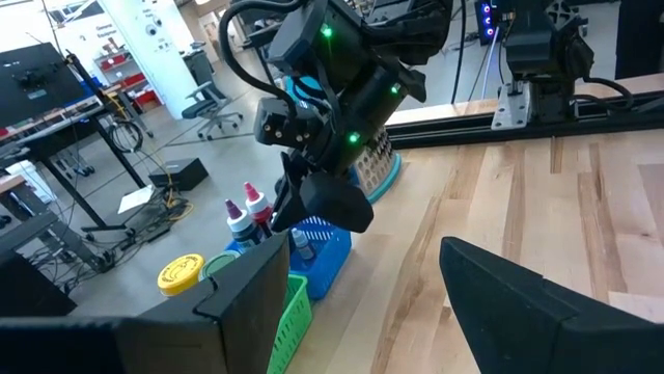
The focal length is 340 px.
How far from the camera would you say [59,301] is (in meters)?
2.168

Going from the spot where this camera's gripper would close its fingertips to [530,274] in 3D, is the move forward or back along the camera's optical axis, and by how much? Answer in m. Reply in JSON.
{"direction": "back", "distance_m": 0.033}

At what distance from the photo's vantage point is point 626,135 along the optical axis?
44.2 centimetres

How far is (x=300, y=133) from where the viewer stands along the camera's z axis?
306 mm

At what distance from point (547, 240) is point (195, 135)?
198.70 inches

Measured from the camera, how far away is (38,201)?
2378 mm

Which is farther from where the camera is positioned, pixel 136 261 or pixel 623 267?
pixel 136 261

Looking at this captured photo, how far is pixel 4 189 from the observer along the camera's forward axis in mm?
2158

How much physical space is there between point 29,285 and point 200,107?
2.926 metres

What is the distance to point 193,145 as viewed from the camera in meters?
4.416

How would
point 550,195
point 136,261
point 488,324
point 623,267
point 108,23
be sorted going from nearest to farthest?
point 488,324 < point 623,267 < point 550,195 < point 136,261 < point 108,23

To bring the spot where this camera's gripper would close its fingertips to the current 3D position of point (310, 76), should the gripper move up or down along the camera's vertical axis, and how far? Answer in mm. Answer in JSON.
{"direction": "up", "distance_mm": 116}

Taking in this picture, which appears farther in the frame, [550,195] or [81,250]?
[81,250]

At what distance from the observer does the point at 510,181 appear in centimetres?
44.8

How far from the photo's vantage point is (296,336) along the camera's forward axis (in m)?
0.340

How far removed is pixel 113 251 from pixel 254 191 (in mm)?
2778

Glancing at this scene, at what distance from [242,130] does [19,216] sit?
2374 mm

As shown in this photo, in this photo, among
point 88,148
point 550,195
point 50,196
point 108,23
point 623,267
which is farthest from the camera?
point 88,148

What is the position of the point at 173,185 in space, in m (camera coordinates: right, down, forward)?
(-1.551, -0.046, 3.222)

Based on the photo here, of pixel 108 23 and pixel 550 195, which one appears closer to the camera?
pixel 550 195

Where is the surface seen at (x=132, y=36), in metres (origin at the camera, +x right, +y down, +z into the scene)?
(-2.967, -2.242, 4.870)

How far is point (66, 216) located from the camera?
332.5 centimetres

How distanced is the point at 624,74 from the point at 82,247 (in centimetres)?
316.0

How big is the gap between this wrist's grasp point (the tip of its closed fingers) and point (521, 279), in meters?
0.047

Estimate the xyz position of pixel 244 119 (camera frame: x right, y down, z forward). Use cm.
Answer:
(-124.2, -96.1, 460.5)

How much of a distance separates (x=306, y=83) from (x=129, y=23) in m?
5.840

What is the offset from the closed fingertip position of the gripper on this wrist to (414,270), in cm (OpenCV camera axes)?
(8.0, 7.2, 27.1)
